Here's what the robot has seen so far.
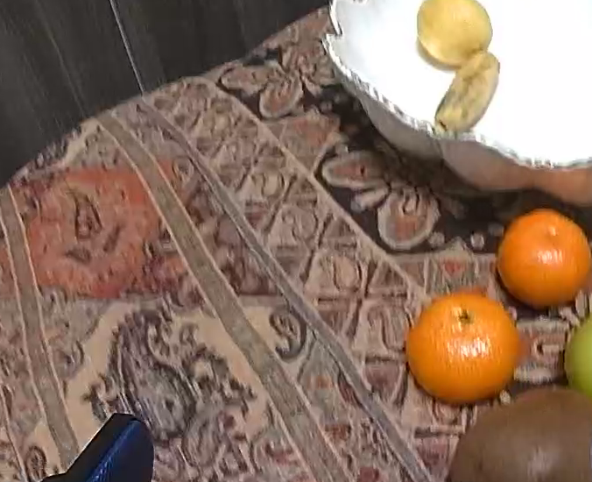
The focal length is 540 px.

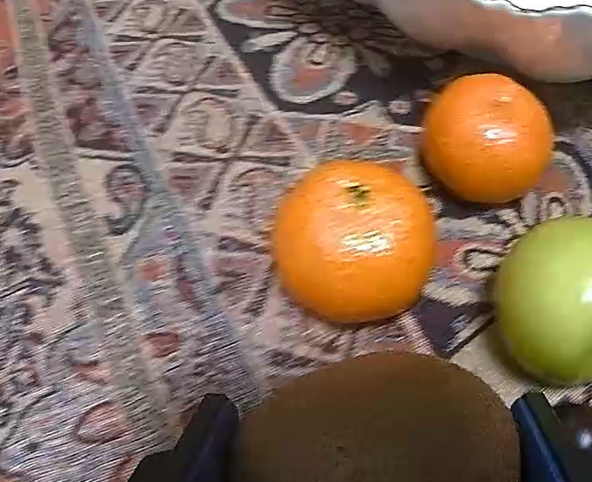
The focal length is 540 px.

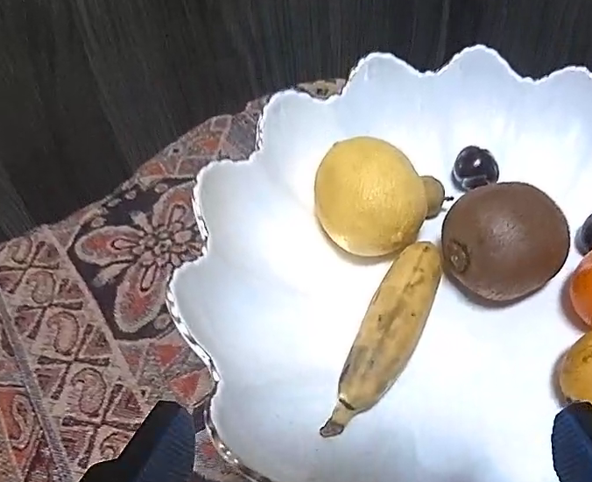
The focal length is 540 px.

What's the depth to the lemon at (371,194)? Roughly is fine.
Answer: 25 cm.
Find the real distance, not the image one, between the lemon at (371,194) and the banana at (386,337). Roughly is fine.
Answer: 7 cm.
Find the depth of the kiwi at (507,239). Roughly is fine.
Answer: 23 cm.
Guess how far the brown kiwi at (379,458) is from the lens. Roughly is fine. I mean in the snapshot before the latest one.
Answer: 9 cm.
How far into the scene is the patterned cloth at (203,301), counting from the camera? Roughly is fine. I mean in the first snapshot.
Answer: 28 cm.
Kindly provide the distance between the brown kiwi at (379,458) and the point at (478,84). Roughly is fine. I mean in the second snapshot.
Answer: 13 cm.
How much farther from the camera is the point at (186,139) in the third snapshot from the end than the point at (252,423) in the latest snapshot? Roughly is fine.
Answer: 19 cm.
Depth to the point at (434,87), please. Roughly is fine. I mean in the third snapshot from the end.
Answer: 36 cm.
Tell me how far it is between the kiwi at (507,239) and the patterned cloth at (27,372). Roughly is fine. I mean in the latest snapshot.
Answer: 25 cm.
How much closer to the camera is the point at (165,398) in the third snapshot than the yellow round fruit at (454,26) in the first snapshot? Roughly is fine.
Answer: 10 cm.
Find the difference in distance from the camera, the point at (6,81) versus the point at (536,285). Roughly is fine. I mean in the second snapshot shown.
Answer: 9 cm.
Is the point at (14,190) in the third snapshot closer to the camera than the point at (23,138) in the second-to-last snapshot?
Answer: No.
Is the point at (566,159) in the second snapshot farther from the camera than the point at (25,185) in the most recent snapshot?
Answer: No.
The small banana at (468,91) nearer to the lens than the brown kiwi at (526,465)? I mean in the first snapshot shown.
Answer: No.
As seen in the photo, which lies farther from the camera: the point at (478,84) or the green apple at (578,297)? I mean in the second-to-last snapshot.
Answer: The point at (478,84).
